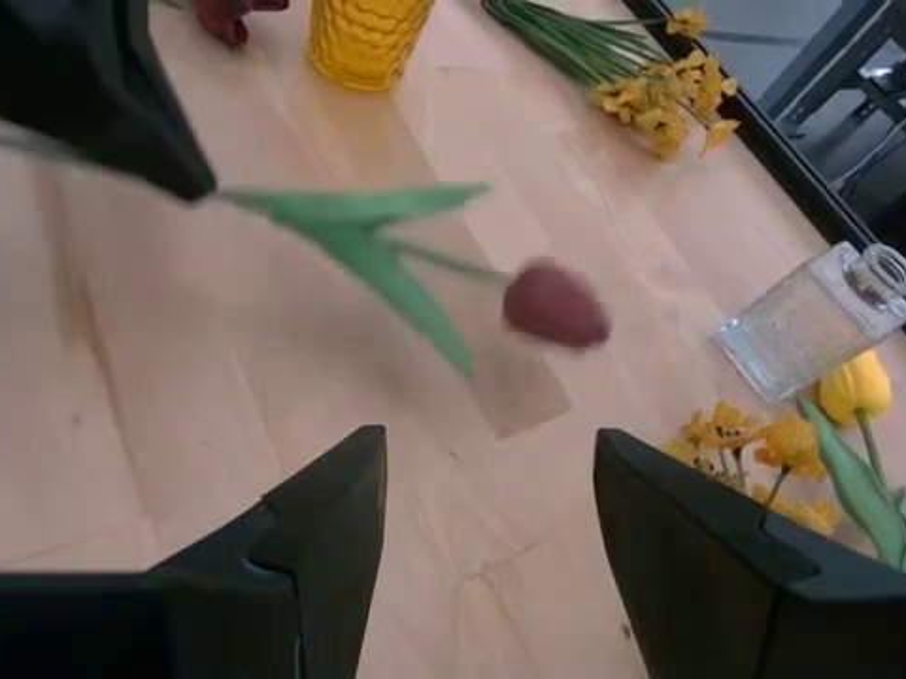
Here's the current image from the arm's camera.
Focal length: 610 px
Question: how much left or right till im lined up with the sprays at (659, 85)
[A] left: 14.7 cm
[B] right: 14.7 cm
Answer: [B]

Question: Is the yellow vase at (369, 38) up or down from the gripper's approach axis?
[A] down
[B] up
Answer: [B]

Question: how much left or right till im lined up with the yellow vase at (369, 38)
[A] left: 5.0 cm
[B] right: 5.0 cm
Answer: [A]

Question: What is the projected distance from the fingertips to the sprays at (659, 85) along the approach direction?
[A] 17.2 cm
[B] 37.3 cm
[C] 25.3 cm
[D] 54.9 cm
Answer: [B]

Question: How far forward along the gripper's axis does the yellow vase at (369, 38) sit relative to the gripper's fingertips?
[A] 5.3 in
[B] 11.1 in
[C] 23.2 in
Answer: [B]

